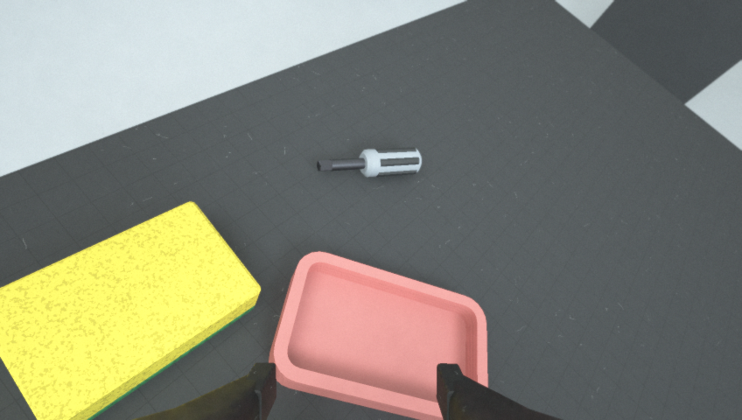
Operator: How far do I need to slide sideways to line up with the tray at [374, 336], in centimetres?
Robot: right by 0.8 centimetres
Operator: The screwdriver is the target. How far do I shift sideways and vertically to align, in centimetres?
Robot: right by 1.1 centimetres / up by 8.6 centimetres
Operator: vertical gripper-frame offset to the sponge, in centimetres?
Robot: up by 0.4 centimetres
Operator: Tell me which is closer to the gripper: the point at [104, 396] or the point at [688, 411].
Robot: the point at [104, 396]
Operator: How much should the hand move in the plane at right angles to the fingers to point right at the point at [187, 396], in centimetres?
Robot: left by 9.2 centimetres / down by 4.5 centimetres
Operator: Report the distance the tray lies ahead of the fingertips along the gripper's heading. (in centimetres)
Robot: roughly 12.9 centimetres
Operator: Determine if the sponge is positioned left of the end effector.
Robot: yes
